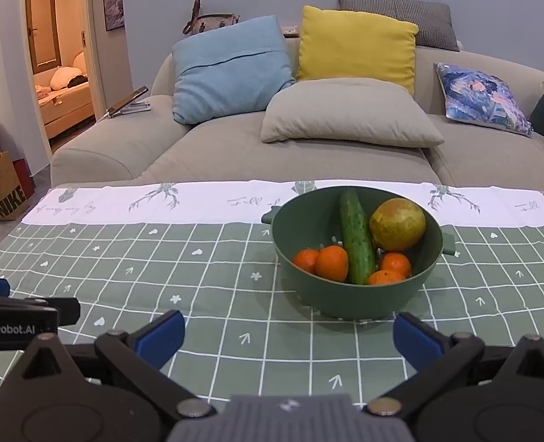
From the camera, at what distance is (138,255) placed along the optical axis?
1.567ft

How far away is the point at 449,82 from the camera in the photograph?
97.4 centimetres

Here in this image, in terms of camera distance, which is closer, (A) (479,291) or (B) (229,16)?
(A) (479,291)

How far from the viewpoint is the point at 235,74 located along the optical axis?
3.510 feet

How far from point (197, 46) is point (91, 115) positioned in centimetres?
315.3

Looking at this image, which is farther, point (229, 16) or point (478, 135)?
point (229, 16)

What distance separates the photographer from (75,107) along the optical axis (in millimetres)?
3079

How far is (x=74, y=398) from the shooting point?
0.051 m

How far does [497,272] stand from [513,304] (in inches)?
2.58

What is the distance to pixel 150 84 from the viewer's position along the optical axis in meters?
1.516

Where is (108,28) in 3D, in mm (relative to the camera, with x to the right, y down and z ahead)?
(-1464, -1719, 2238)

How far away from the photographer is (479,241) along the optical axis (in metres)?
0.445

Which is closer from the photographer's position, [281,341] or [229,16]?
[281,341]

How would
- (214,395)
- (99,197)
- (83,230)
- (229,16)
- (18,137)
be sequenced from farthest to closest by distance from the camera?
(18,137)
(229,16)
(99,197)
(83,230)
(214,395)

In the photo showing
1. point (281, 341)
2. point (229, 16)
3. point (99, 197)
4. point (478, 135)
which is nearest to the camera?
point (281, 341)

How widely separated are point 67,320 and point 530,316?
1.601ft

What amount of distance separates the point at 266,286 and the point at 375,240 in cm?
14.6

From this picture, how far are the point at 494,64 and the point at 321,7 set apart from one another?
807 mm

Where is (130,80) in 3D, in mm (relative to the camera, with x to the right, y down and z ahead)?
(-1269, -1260, 2506)

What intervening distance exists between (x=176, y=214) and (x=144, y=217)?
0.067 m

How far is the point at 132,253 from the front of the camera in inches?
18.97

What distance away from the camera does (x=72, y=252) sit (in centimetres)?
49.7

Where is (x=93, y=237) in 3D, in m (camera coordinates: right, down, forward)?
(-0.327, 0.027, 0.530)
